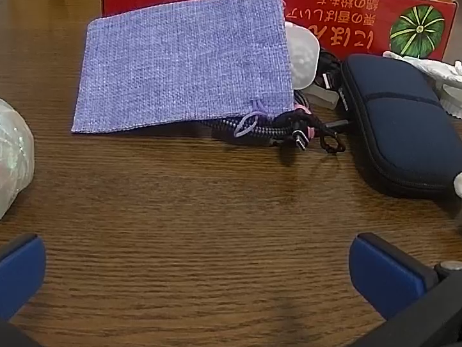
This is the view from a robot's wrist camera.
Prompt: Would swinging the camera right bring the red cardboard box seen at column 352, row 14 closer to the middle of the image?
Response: yes

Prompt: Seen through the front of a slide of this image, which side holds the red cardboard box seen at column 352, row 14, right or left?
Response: right

